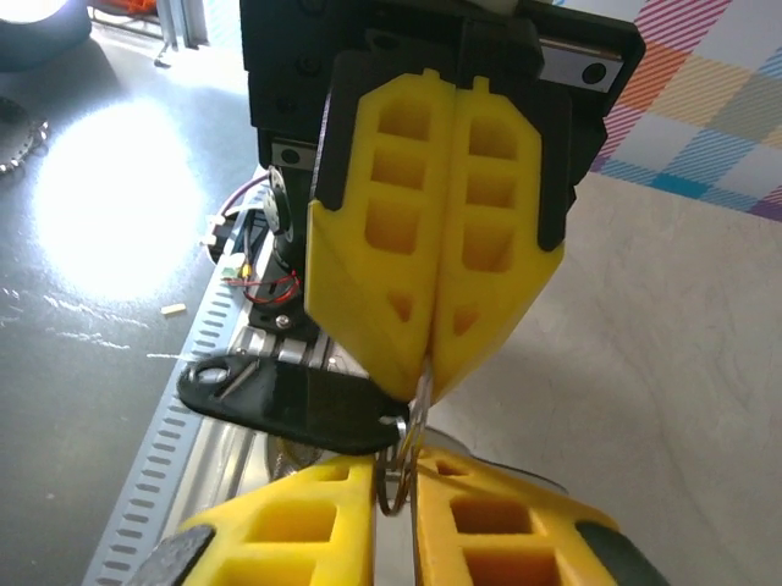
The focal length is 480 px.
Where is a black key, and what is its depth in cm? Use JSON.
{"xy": [335, 412], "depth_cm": 9.2}
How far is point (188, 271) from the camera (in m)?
0.487
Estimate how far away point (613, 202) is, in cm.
66.6
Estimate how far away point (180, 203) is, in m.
0.525
